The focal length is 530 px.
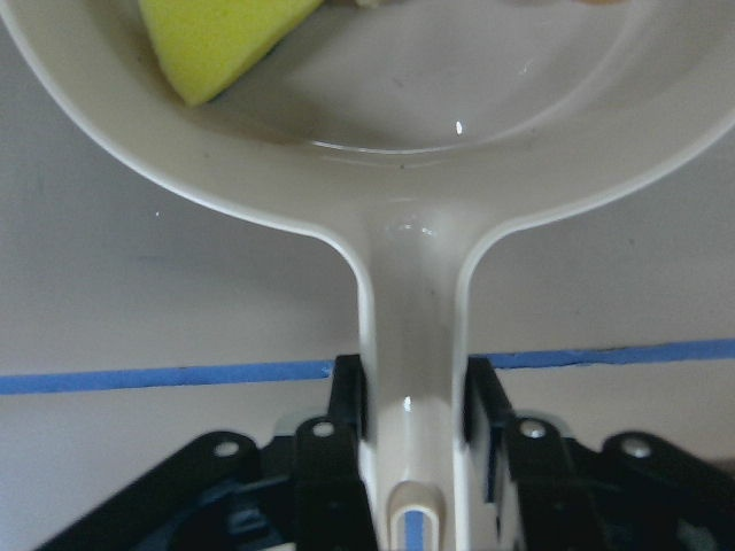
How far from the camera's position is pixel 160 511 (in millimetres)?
86

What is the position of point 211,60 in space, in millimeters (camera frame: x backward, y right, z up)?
(-176, -53, 71)

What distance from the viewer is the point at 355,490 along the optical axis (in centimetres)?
8.7

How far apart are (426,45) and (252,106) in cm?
6.5

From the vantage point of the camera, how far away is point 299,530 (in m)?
0.079

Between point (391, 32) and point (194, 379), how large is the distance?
0.170 m

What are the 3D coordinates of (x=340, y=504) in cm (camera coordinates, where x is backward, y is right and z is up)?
(-8.4, -0.5, -3.7)

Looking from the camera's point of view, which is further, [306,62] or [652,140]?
[306,62]

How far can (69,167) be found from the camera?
0.218 metres

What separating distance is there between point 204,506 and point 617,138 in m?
0.147

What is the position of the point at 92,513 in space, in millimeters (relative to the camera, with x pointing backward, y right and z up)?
(-85, -45, -39)

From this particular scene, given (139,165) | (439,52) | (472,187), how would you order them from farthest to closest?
1. (439,52)
2. (472,187)
3. (139,165)

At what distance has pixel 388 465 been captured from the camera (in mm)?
151

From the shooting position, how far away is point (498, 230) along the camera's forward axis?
147mm

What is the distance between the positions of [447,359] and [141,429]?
17.1 centimetres

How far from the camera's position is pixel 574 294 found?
241 millimetres

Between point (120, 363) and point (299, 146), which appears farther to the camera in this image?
point (120, 363)

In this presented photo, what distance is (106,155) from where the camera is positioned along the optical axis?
8.58 inches

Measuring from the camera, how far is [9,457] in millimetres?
249

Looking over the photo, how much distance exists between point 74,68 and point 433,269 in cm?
11.4

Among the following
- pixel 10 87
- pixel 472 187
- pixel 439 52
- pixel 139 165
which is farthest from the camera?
pixel 10 87

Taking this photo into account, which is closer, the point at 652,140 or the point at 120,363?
the point at 652,140

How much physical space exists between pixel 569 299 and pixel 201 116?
0.172m
